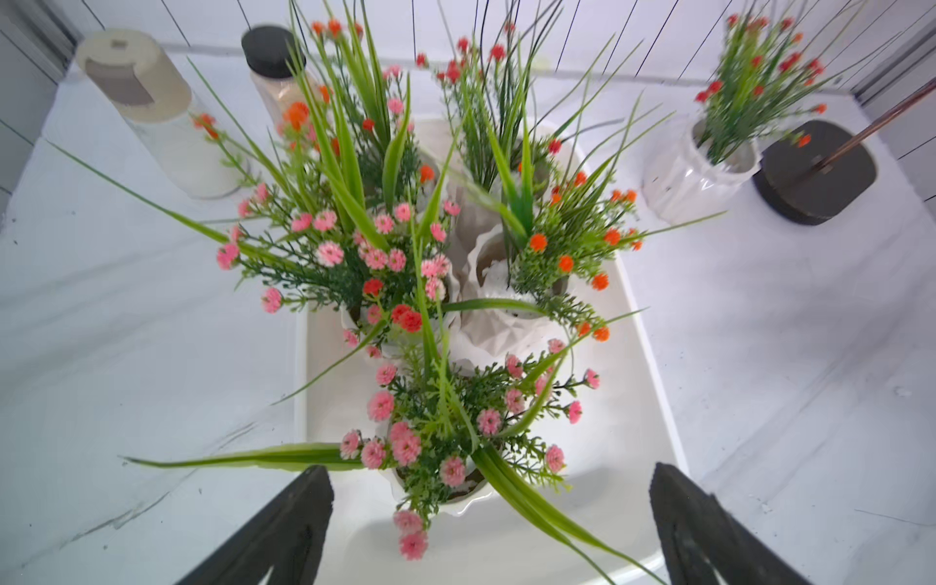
How big is the sideways gap from the hand to the potted gypsophila seen at (765, 74), and which way?
(A) left: 240 millimeters
(B) right: 240 millimeters
Answer: B
Relative to the gripper, is the black lid on the left?
(A) No
(B) Yes
Answer: B
How far does the hand have to reach forward to get level with the black lid?
(A) 239 millimeters
(B) 138 millimeters
Answer: A
In the wrist cam view, is the potted gypsophila seen at (765, 74) up or down from where the gripper points, and by how much?
(A) up: 118 millimeters
(B) down: 118 millimeters
Answer: A
What's the along-axis gap between the gripper tips and the potted gypsophila seen at (765, 74)?
(A) 264 millimeters
(B) 141 millimeters
(C) 497 millimeters
(D) 934 millimeters
Answer: A
